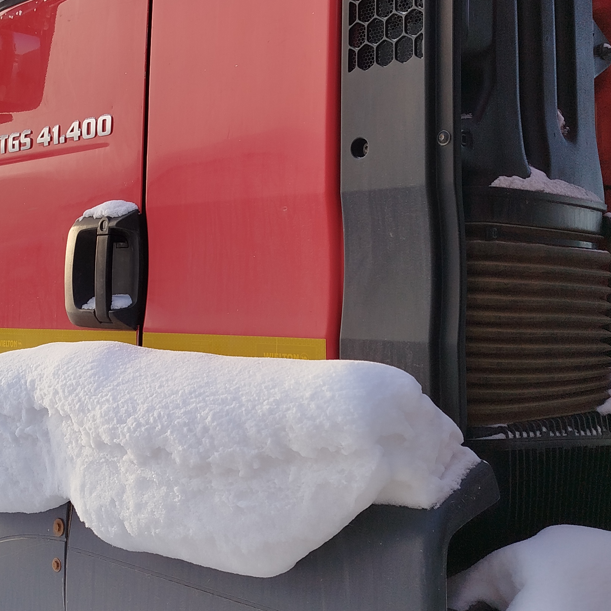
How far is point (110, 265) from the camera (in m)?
1.663
